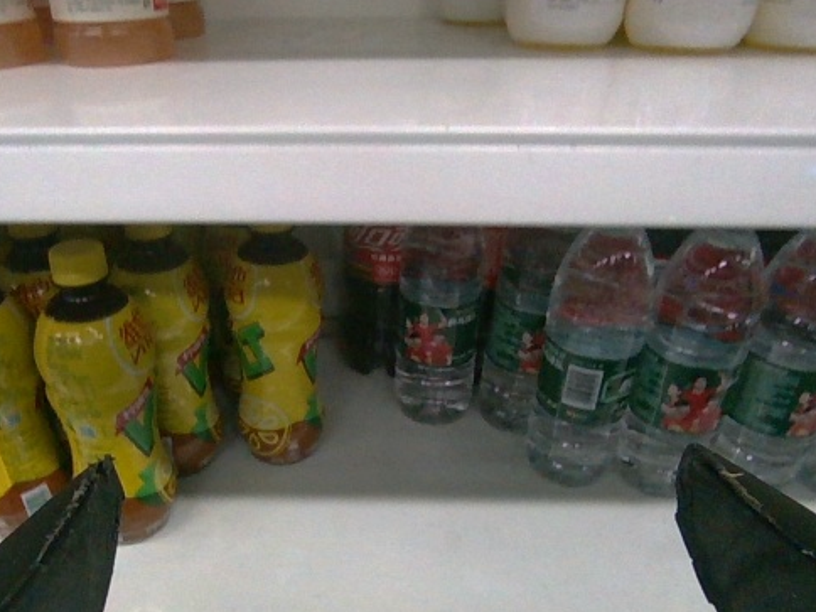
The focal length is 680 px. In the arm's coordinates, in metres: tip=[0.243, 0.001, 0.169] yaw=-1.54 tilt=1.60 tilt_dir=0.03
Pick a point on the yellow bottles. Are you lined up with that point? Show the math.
Yellow bottles: at (85, 375)
Spot straight below the gripper: below the picture
Offset right in the picture ≈ -0.146 m
Offset up in the picture ≈ 0.242 m
Picture right, in the arm's axes = (cos(yaw), sin(yaw)) = (cos(-1.54), sin(-1.54)) = (0.031, -1.000)
Picture up, in the arm's axes = (-sin(yaw), cos(yaw)) = (1.000, 0.031)
Move = offset right · picture right + offset up · picture up = -0.146 · (0.031, -1.000) + 0.242 · (1.000, 0.031) = (0.237, 0.154) m
New position = tip + move = (0.243, 0.001) + (0.237, 0.154) = (0.480, 0.155) m
Length of the move = √(0.237² + 0.154²) = 0.283 m
Lined up (within 0.02 m)? 0.283 ≥ 0.02, so no
